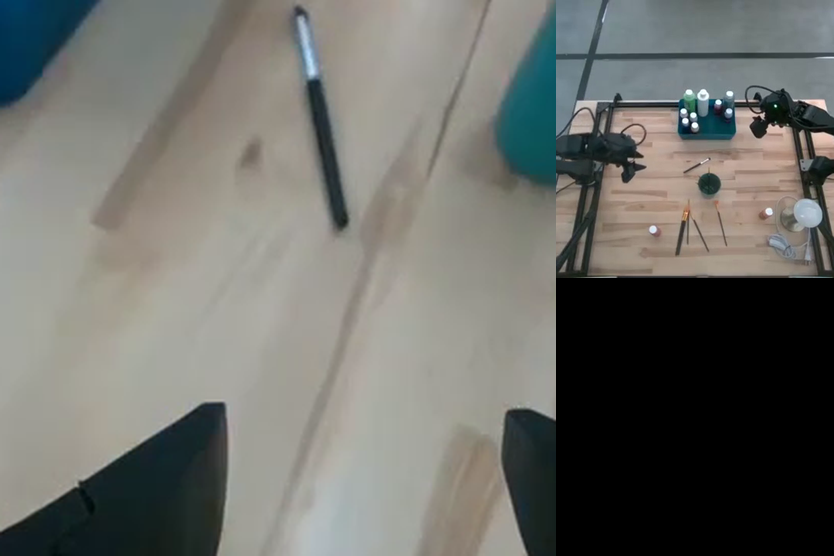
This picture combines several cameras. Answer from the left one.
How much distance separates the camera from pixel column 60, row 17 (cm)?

approx. 30.4cm

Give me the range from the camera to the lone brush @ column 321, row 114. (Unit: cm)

approx. 32.7cm

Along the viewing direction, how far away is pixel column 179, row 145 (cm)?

approx. 31.0cm

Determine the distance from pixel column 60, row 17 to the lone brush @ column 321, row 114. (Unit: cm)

approx. 12.6cm

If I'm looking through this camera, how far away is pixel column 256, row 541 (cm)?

approx. 24.0cm

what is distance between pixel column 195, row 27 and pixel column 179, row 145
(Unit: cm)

approx. 7.4cm

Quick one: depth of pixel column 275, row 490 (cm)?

approx. 24.9cm

